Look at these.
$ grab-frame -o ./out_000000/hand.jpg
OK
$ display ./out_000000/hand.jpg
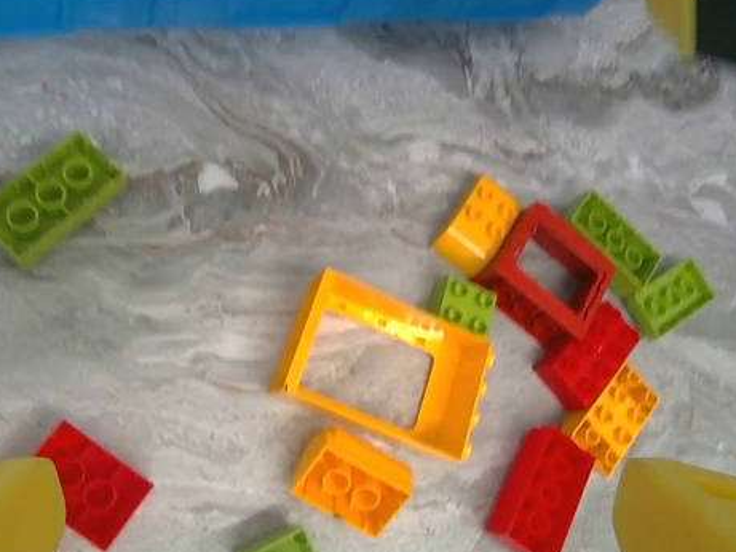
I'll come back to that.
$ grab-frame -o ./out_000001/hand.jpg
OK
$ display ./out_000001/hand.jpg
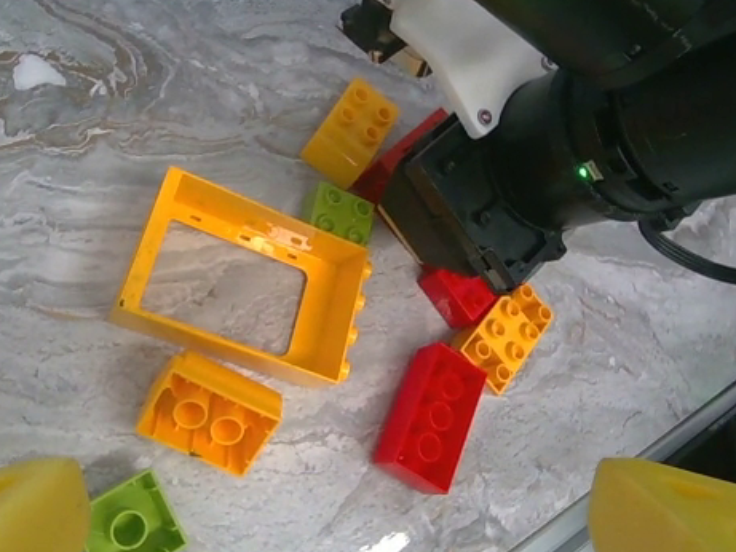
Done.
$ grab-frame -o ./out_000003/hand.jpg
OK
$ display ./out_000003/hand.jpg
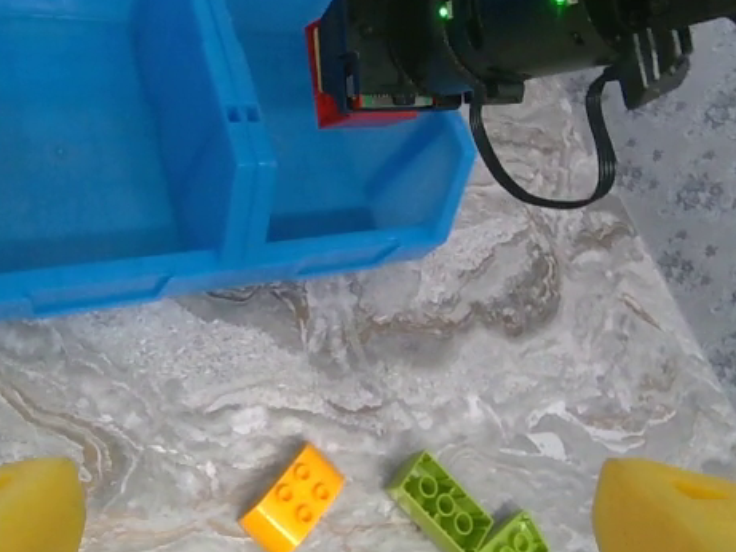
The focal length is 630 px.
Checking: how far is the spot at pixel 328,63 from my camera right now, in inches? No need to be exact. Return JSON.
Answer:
{"value_in": 12}
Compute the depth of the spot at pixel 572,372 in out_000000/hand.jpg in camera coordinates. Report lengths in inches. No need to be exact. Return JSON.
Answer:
{"value_in": 14}
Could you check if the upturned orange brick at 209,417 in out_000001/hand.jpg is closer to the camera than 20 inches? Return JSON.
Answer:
{"value": true}
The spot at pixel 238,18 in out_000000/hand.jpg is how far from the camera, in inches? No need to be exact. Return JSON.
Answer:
{"value_in": 13}
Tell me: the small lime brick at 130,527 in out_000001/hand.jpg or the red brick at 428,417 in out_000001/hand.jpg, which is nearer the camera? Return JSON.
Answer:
{"value": "small lime brick"}
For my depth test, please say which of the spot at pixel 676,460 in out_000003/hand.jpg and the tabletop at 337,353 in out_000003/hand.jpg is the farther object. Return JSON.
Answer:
{"value": "spot at pixel 676,460 in out_000003/hand.jpg"}
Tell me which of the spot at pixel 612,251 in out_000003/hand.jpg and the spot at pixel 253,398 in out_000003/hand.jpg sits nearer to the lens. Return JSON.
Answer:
{"value": "spot at pixel 253,398 in out_000003/hand.jpg"}
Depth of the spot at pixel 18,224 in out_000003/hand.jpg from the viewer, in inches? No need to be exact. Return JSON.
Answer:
{"value_in": 14}
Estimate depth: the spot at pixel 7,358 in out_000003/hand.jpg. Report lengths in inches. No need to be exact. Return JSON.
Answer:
{"value_in": 13}
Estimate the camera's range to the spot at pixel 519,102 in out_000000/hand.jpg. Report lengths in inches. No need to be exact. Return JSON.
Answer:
{"value_in": 17}
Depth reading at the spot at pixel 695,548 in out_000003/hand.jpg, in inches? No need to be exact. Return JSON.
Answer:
{"value_in": 3}
